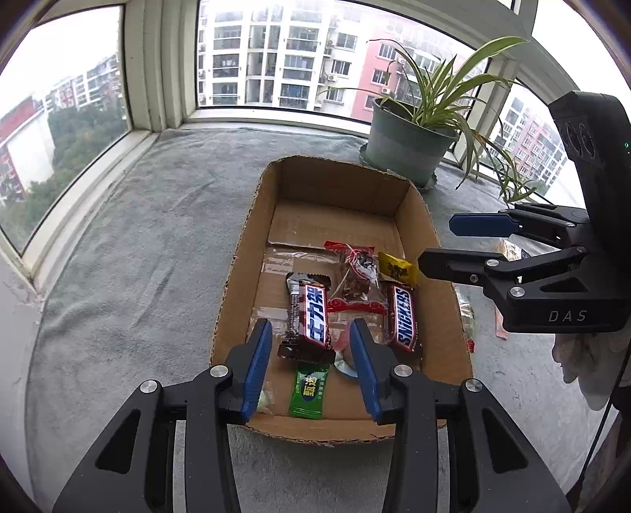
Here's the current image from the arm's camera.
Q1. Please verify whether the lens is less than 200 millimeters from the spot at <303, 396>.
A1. Yes

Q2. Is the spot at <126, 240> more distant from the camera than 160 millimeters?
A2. Yes

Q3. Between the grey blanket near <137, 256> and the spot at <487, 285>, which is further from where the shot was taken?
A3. The grey blanket near <137, 256> is more distant.

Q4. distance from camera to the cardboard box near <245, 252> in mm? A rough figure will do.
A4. 176 millimeters from the camera.

